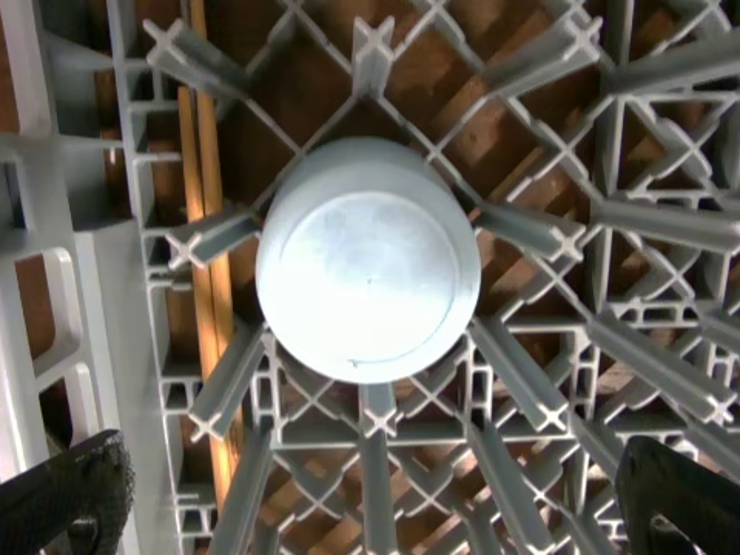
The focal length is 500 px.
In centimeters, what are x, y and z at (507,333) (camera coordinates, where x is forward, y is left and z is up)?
(21.1, -5.8, -2.4)

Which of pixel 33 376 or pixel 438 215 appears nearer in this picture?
pixel 438 215

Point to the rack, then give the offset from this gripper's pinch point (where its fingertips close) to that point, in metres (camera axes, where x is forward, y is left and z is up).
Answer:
(648,232), offset (0.101, -0.110, 0.052)

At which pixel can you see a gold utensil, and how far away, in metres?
(208, 173), 0.200 metres

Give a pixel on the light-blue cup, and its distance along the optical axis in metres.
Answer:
(369, 258), 0.124 metres

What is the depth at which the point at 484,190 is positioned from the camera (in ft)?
0.735

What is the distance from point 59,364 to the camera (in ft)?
0.522

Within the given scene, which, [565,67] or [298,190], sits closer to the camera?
[298,190]

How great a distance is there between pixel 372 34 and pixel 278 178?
0.099 m

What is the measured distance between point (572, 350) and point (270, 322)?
161 millimetres

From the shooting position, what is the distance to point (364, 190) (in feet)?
0.395

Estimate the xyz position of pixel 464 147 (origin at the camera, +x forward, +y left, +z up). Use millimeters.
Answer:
(219, -42, 57)

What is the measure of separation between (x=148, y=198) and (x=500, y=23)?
6.55 inches

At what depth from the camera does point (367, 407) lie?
153 millimetres

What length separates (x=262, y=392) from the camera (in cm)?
23.3

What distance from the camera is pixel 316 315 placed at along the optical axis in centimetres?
12.8

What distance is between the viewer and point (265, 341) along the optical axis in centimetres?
22.1

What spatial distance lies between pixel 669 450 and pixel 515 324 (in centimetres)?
14.8

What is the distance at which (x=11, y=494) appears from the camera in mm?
67

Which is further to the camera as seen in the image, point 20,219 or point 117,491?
point 20,219
